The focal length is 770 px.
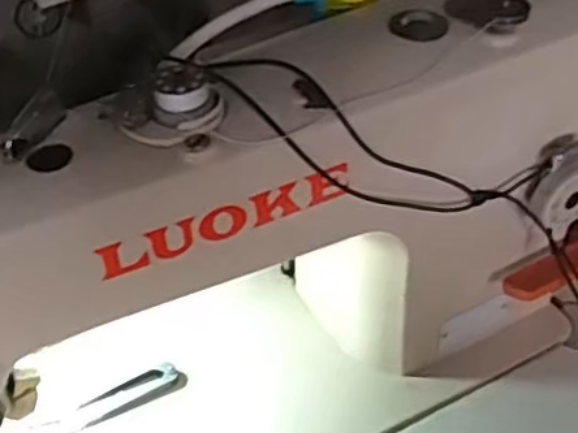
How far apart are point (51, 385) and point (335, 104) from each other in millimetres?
273

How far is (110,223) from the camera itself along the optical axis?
334 millimetres

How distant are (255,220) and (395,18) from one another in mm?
137

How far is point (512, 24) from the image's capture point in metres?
0.403

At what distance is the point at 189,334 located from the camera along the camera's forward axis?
54.0 centimetres

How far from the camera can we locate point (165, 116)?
0.352 metres

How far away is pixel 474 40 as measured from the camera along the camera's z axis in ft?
1.305

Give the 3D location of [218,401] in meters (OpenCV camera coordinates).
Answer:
(-0.048, 0.122, 0.503)

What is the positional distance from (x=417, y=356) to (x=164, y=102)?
0.259 metres

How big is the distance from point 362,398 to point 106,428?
167 millimetres

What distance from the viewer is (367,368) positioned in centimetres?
52.5

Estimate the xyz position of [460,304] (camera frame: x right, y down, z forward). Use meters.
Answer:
(0.107, 0.057, 0.506)

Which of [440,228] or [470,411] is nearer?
[440,228]

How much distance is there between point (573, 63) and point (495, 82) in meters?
0.049

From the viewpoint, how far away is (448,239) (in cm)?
45.4

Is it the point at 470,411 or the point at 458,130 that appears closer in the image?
the point at 458,130

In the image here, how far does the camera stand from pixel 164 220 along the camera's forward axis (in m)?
0.342

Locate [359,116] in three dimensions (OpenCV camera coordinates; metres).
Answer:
(0.032, -0.046, 0.370)

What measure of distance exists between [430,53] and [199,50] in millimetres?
139

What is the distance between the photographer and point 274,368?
1.719 ft
